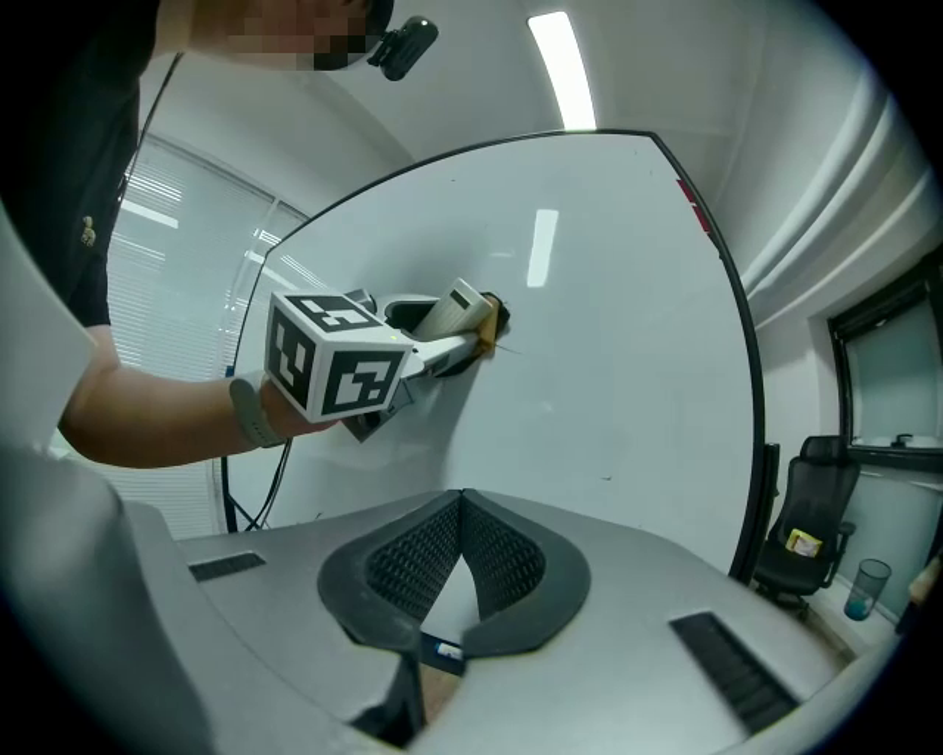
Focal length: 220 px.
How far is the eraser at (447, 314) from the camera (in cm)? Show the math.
Physical size ≈ 5.2 cm
Edge pixels: (434, 303), (468, 332)
Size in pixels = sqrt((468 - 434)^2 + (332 - 303)^2) = 45 px
Depth = focal length * physical size / size in pixels = 220 * 5.2 / 45 = 25.4 cm
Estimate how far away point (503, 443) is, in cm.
23.5
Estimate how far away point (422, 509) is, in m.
0.082
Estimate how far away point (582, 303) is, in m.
0.226
